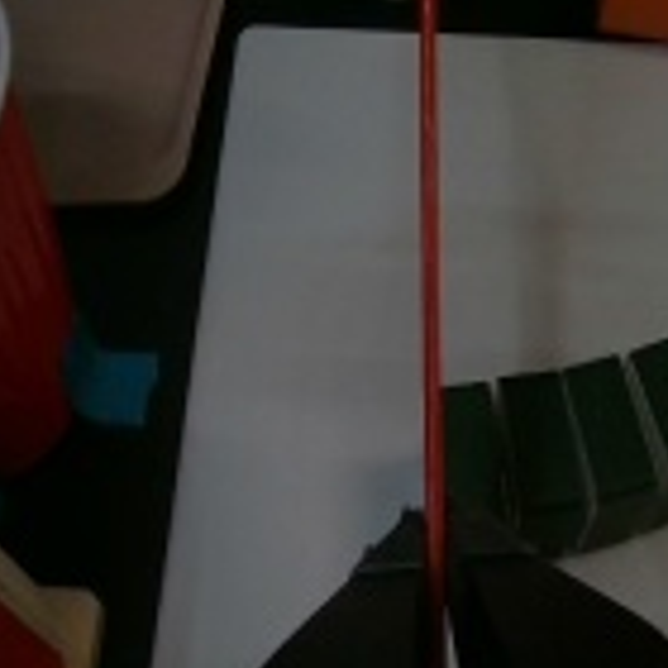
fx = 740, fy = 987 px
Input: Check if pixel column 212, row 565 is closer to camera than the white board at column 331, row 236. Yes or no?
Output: yes
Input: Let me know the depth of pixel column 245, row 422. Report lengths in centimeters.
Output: 27.2 centimeters
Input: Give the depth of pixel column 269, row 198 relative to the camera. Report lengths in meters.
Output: 0.321 meters
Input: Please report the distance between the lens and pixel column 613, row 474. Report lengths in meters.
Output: 0.206 meters
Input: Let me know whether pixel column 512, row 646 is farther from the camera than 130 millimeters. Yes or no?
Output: no
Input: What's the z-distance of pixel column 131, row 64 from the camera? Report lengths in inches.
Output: 14.9 inches
